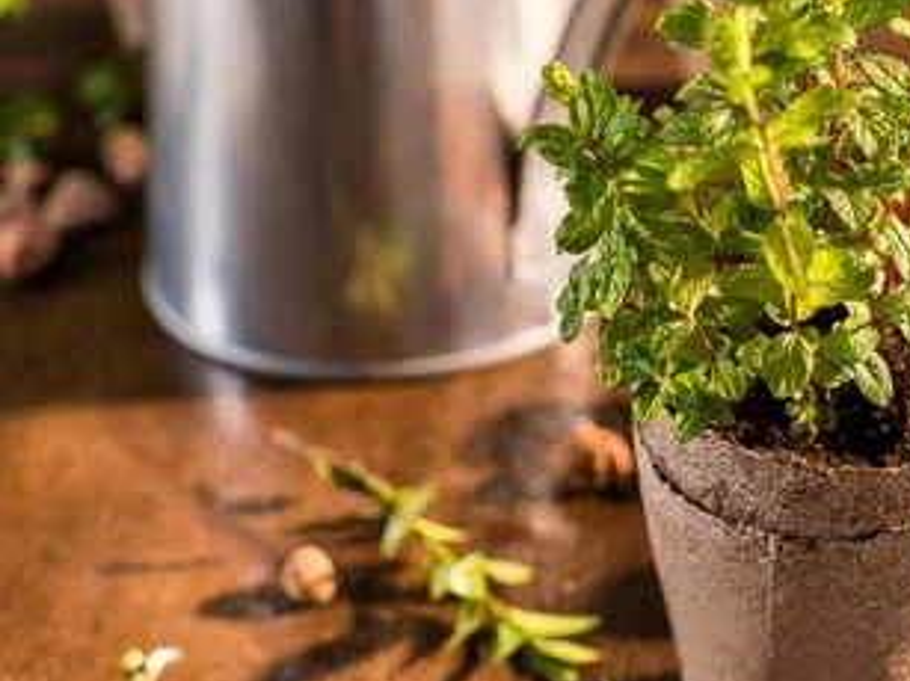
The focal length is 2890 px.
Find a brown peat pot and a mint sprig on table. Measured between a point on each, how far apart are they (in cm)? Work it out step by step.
Brown peat pot: pixel (834, 590), depth ≈ 57.6 cm
Mint sprig on table: pixel (460, 572), depth ≈ 65.5 cm
Gap across the image ≈ 7.9 cm
Depth gap = 65.5 - 57.6 = 7.9 cm
Distance = sqrt(gap across the image^2 + depth gap^2) = sqrt(7.9^2 + 7.9^2) = 11.2 cm
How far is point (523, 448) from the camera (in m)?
0.720
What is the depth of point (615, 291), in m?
0.554
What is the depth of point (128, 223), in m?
0.853
